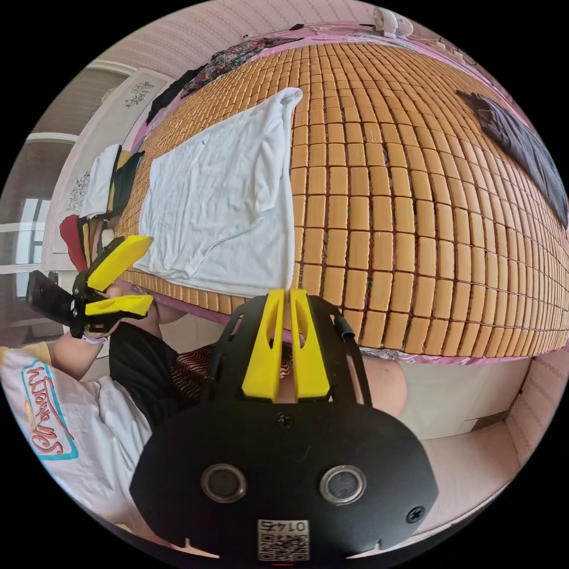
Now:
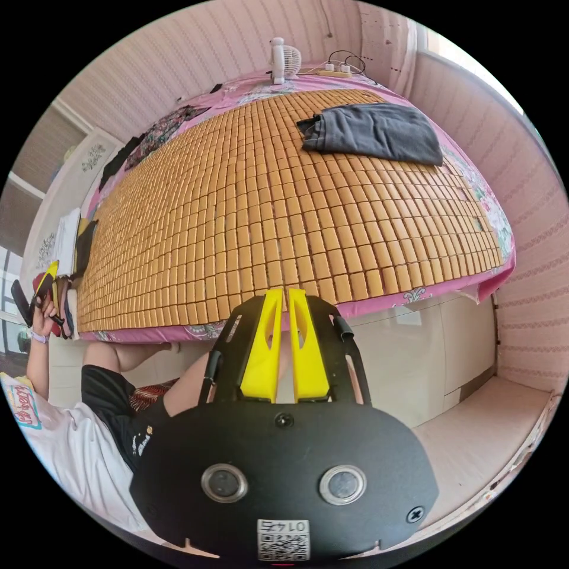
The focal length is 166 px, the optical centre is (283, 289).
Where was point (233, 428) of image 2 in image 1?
on the gripper
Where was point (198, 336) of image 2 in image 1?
hidden
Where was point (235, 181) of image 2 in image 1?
[411, 120]
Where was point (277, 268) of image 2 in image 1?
[482, 294]
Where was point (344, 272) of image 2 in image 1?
[521, 323]
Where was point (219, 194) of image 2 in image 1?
[388, 127]
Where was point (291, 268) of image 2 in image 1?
[493, 300]
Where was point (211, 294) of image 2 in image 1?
[380, 301]
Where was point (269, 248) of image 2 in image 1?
[479, 258]
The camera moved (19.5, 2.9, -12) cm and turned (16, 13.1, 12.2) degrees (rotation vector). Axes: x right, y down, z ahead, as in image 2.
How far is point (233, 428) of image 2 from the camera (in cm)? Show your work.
In image 1: it moves with the camera, so can't triangulate
Depth by eye ~ 4.0 cm
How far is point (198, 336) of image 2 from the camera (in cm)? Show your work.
In image 1: hidden, so can't triangulate
Depth by eye ~ 30.6 cm
